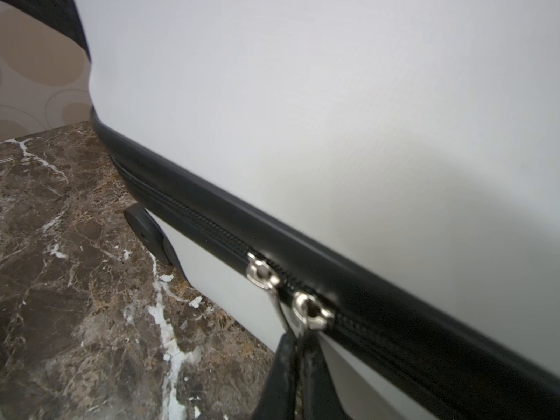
What's the distance between the surface at (87, 29) and the surface at (217, 170)? No need to be exact. Reply in plain English. Answer: The surface at (217, 170) lies at a distance from the surface at (87, 29) of about 7 centimeters.
When you look at this photo, can you tell me which of the two, the surface at (87, 29) or the surface at (306, 220), is positioned farther away from the camera that took it? Reply in plain English. Answer: Given the surface at (87, 29) and the surface at (306, 220), the farther one from the lens is the surface at (87, 29).
How far does the camera sit from the surface at (162, 134)? No need to be exact. Reply in plain English. Answer: Along the camera's viewing axis, the surface at (162, 134) is 9 centimeters out.
Estimate, in the real 3D scene, the distance from the surface at (37, 188) to the surface at (162, 134). No need to be exact. Reply in plain English. Answer: The distance from the surface at (37, 188) to the surface at (162, 134) is 35 centimeters.
How far away from the viewer does the surface at (217, 170) sit? No need to be exact. Reply in plain English. Answer: The surface at (217, 170) lies at roughly 8 centimeters from the camera.
